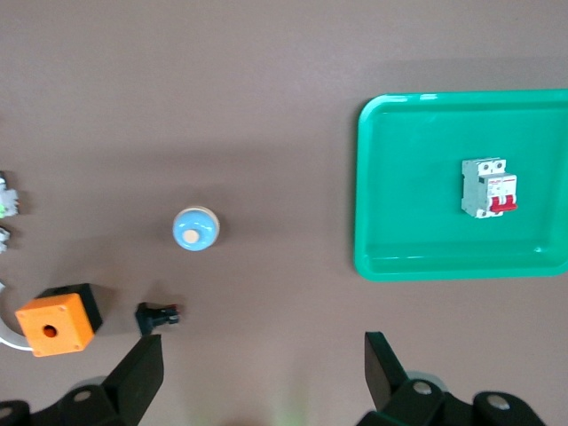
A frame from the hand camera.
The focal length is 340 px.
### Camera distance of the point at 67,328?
19.2 in

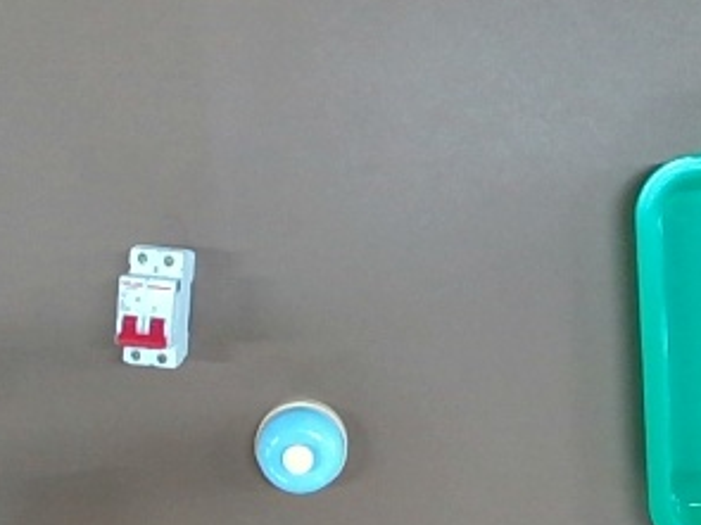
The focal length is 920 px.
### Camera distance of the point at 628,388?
25.3 in

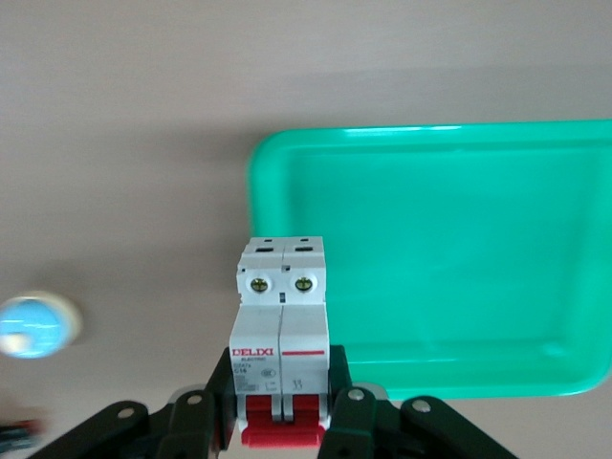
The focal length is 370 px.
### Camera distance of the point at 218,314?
14.8 in

